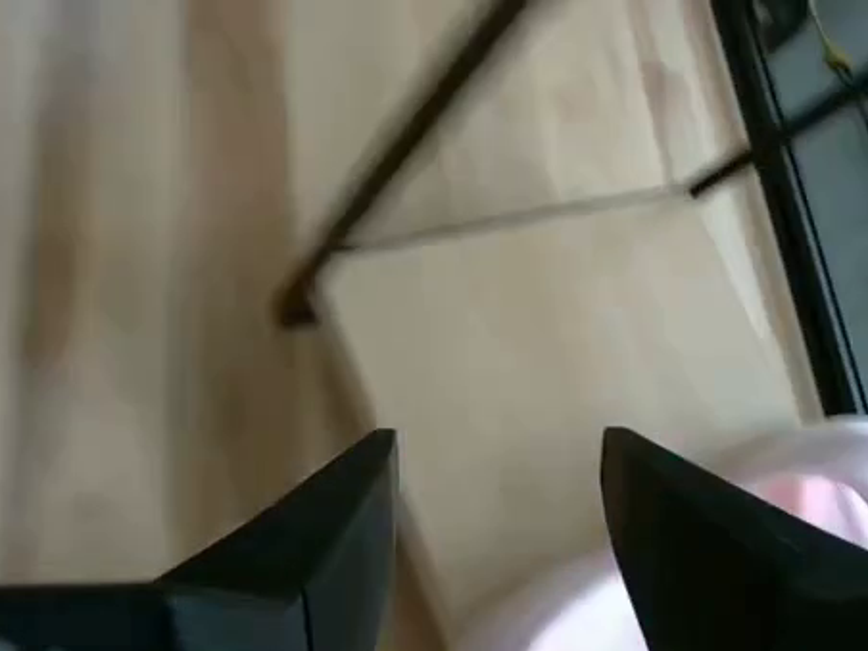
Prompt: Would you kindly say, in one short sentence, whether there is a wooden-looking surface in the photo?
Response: Yes, there is a wooden-looking surface in the photo.

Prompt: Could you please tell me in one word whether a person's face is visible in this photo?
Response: No

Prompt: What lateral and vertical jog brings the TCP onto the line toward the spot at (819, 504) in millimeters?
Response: Slide 123 millimeters right and 77 millimeters down.

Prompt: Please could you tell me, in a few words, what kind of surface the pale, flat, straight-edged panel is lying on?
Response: On a wood-grained surface.

